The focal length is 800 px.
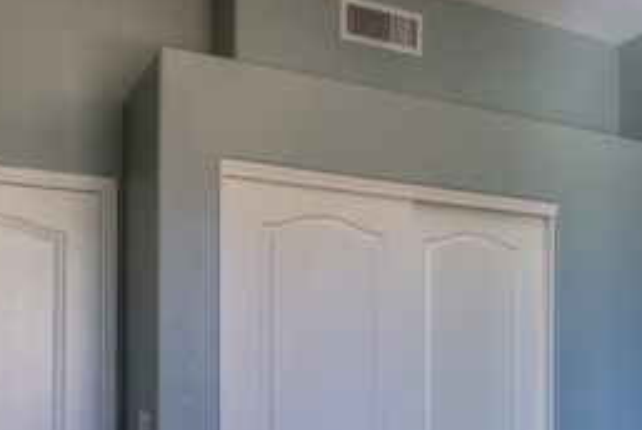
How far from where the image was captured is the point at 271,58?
3701mm

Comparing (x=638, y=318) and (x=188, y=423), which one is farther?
(x=638, y=318)

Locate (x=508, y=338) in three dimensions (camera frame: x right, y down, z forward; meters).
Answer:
(0.88, 0.58, 3.64)

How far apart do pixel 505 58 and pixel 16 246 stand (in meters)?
2.46

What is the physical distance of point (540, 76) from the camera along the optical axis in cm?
427

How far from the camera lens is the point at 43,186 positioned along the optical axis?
3676mm

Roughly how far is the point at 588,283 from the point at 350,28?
65.2 inches

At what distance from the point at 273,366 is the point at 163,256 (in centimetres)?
59

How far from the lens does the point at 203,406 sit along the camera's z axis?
9.99 feet

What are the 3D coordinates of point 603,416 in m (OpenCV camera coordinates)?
(1.38, 0.98, 3.68)

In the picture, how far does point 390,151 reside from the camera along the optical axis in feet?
11.3

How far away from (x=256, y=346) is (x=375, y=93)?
1.16 m

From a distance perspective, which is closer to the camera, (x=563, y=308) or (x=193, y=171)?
(x=193, y=171)

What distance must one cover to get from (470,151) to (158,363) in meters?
1.60

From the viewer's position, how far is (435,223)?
3.57 m

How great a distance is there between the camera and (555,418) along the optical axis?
361 centimetres

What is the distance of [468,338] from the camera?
3.57 m

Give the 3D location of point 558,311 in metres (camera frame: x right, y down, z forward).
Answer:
(1.13, 0.46, 3.67)

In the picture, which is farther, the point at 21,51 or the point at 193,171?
the point at 21,51

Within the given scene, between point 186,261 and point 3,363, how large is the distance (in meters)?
1.01

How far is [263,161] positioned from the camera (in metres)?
3.23
